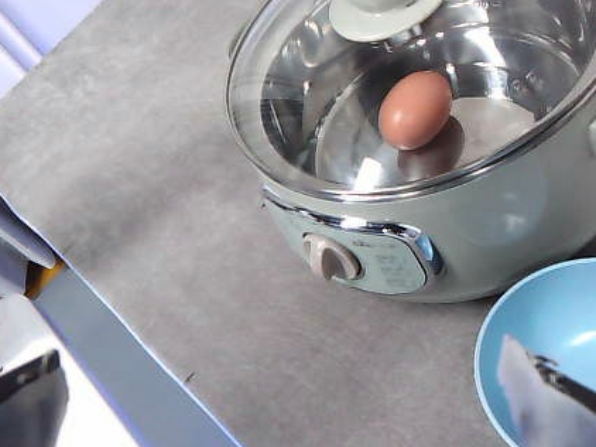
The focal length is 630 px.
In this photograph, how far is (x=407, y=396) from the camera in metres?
0.401

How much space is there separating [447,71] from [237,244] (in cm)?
21.3

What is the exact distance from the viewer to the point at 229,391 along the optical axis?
1.488 ft

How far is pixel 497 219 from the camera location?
0.336m

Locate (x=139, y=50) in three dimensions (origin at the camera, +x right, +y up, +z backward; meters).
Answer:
(-0.189, 0.205, -0.762)

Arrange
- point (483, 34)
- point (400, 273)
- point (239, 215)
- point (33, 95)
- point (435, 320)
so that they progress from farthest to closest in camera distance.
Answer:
point (33, 95)
point (239, 215)
point (483, 34)
point (435, 320)
point (400, 273)

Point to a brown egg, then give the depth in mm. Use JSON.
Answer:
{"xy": [414, 109], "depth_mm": 418}

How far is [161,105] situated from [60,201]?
0.146 m

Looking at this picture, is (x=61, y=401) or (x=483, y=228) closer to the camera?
(x=61, y=401)

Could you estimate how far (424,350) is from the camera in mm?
414

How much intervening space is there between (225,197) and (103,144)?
0.194 meters

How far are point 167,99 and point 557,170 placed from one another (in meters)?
0.464

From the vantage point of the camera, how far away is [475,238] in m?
0.343

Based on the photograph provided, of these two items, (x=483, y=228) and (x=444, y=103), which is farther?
(x=444, y=103)

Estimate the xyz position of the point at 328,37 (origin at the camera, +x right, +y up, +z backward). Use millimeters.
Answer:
(22, 133, -460)

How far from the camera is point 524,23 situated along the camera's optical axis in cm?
43.0

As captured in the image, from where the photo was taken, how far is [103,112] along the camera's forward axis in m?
0.718

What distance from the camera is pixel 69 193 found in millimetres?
658

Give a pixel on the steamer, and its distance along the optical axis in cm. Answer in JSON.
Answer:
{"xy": [534, 225], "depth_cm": 34.6}
